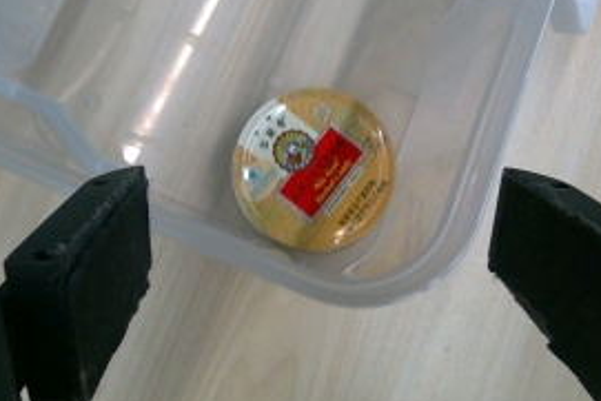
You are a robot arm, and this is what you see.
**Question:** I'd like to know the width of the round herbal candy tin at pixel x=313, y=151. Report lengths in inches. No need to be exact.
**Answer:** About 3 in.

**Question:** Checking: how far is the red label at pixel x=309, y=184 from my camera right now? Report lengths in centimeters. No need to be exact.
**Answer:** I'd estimate 21 cm.

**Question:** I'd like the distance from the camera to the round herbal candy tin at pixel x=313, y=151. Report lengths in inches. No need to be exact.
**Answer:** About 8 in from the camera.

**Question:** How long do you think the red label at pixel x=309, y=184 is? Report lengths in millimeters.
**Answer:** Looks like 35 mm.

